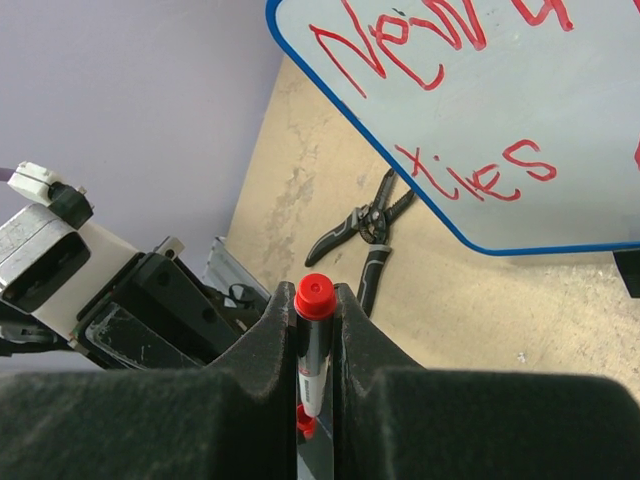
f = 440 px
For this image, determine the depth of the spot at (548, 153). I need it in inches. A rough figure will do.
8
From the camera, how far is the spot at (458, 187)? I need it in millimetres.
255
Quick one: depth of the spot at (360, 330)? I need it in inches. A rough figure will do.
4
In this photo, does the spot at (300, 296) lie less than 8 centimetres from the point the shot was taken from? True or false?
false
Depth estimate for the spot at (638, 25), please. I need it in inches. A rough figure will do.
6
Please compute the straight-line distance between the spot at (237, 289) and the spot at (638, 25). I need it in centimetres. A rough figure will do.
58
